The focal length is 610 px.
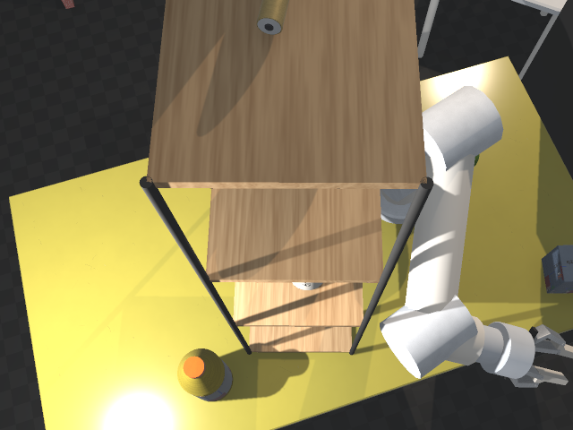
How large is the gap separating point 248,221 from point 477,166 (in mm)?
691

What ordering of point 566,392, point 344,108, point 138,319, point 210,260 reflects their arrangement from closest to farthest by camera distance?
1. point 344,108
2. point 210,260
3. point 138,319
4. point 566,392

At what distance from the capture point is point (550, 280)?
107.0cm

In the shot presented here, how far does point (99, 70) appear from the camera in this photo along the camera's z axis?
2.346 m

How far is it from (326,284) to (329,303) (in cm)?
2.7

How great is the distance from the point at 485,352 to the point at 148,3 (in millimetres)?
2081

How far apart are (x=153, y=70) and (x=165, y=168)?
2.057m

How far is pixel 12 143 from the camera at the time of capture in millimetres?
2244

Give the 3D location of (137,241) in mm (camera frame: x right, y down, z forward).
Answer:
(-277, 49, 1148)

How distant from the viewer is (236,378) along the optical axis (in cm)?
105.3

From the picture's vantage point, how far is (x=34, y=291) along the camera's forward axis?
112.1cm

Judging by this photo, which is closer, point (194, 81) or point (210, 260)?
point (194, 81)

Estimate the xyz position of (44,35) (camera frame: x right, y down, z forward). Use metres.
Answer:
(-0.941, -0.698, 2.411)

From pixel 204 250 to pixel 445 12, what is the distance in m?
1.713

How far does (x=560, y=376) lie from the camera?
0.920 m

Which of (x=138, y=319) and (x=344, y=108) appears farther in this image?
(x=138, y=319)

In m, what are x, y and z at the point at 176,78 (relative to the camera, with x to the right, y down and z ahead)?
(-0.074, -0.093, 0.418)

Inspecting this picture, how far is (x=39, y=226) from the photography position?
1.166 m

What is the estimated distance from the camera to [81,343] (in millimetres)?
1084

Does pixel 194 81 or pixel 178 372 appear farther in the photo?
pixel 178 372

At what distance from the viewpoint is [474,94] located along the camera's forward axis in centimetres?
81.4

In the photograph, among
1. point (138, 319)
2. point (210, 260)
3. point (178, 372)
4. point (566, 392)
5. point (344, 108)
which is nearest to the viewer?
point (344, 108)

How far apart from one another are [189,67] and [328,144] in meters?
0.111
